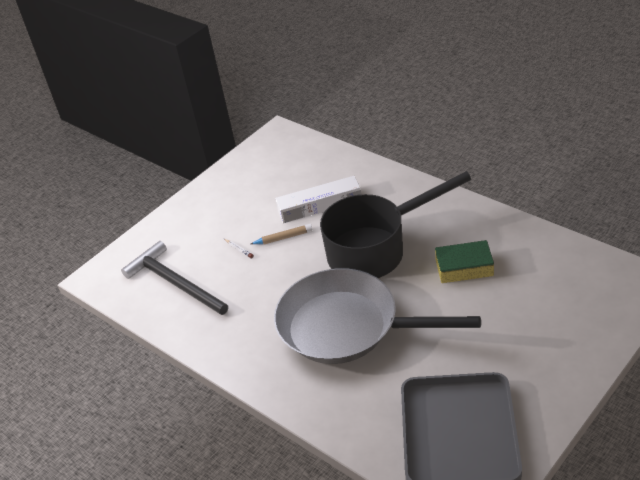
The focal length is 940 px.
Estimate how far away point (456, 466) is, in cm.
159.4
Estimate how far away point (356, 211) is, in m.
2.04
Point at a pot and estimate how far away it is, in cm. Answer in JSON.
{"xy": [372, 228], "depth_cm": 206.4}
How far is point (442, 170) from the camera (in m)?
3.23
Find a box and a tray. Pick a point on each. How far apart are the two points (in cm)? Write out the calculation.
Box: at (315, 199), depth ~ 210.6 cm
Tray: at (459, 428), depth ~ 165.0 cm
Gap in the image plane ~ 49.3 cm
Depth gap = 210.6 - 165.0 = 45.6 cm
Distance = sqrt(gap in the image plane**2 + depth gap**2) = sqrt(49.3**2 + 45.6**2) = 67.2 cm
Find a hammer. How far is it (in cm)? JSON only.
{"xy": [172, 277], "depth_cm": 200.1}
